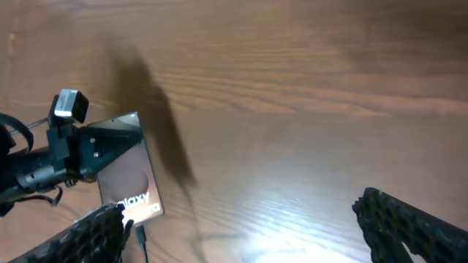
What is the remaining forward travel for the fingers to reach the phone @ [127, 183]?
21.1 cm
Compute the lateral displacement of the phone @ [127, 183] from the center of the fingertips.
15.5 cm to the left
